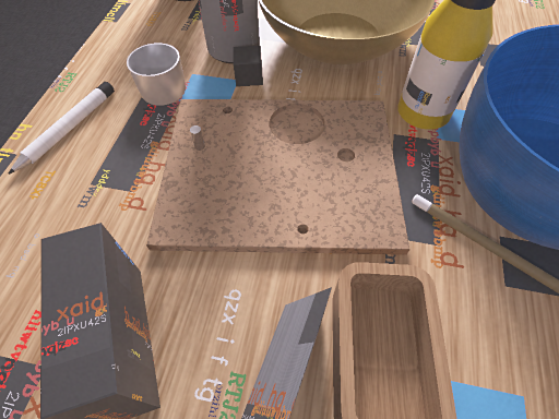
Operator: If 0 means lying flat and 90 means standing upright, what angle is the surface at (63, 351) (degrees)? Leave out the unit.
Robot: 0
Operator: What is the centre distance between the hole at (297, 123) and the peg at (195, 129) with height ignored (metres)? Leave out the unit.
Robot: 0.08
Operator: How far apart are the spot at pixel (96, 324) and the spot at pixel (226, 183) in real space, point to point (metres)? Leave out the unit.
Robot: 0.14
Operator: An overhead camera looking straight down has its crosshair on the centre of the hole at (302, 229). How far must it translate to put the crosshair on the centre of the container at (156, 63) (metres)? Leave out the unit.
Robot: 0.20
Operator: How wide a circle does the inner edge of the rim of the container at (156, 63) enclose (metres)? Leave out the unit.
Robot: 0.04
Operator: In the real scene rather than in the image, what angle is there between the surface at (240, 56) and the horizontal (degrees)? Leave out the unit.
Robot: 0
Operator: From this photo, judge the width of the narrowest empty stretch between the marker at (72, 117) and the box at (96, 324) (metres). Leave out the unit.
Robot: 0.12
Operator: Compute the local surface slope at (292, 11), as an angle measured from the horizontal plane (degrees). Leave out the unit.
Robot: 42
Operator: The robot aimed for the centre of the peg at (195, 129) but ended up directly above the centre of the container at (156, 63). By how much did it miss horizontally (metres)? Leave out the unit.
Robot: 0.09
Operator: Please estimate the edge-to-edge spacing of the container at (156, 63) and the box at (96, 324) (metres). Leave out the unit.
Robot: 0.16
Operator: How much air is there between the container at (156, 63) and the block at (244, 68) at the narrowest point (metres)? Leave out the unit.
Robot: 0.05
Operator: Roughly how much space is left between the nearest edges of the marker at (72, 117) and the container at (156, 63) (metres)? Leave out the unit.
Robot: 0.02
